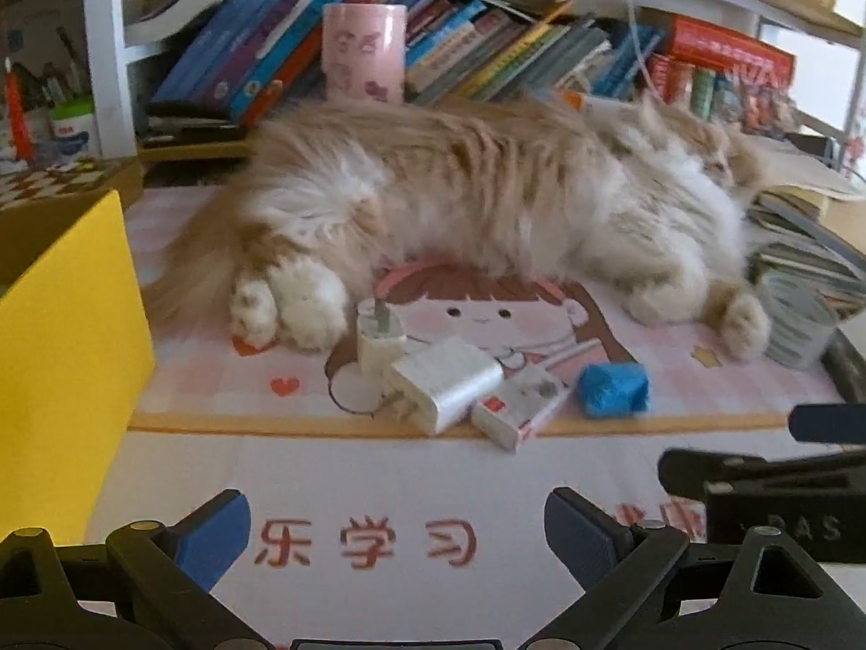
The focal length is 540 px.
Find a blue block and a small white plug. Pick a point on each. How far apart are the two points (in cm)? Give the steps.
Blue block: at (612, 387), depth ≈ 28.6 cm
Small white plug: at (378, 339), depth ≈ 30.0 cm
Gap in the image plane ≈ 13.5 cm
Depth gap = 30.0 - 28.6 = 1.4 cm
Straight-line distance = √(gap in the image plane² + depth gap²) = √(13.5² + 1.4²) = 13.6 cm
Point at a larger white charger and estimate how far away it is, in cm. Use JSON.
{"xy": [447, 384], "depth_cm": 27.3}
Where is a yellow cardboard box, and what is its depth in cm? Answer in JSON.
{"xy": [3, 374], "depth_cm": 15.7}
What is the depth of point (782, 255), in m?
0.40
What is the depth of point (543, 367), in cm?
33.0
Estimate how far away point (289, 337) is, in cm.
33.1
